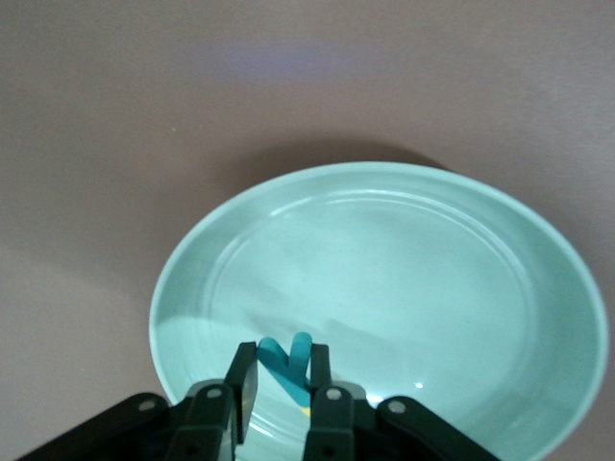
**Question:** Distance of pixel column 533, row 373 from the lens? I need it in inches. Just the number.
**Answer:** 6.9

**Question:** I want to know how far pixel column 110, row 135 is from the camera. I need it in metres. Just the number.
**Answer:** 0.159

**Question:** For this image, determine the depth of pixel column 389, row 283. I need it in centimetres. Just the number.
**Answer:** 17.1

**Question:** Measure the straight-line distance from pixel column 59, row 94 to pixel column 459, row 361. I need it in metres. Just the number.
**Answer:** 0.220

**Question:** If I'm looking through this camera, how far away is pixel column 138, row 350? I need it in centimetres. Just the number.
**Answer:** 21.4

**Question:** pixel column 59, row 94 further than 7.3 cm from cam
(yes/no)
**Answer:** Yes.

